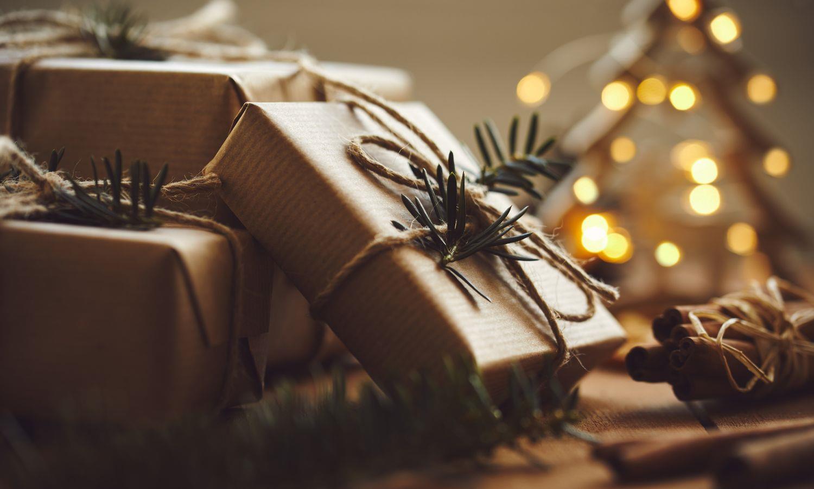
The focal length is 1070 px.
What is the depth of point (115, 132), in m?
0.446
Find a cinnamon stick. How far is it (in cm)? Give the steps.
Pixel: (708, 368)
Endpoints: (671, 382), (758, 358)
Size in pixels = sqrt((758 - 671)^2 + (382 - 358)^2) = 90 px
Actual size: about 3.6 cm
Distance from the camera = focal length * actual size / size in pixels = 1070 * 3.6 / 90 = 42.8 cm
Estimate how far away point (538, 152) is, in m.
0.483
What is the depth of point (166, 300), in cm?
37.2
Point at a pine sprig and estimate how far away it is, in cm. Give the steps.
Pixel: (456, 223)
Endpoints: (410, 166), (529, 261)
Size in pixels = sqrt((529 - 410)^2 + (261 - 166)^2) = 152 px
Actual size: about 5.8 cm
Distance from the camera = focal length * actual size / size in pixels = 1070 * 5.8 / 152 = 40.8 cm
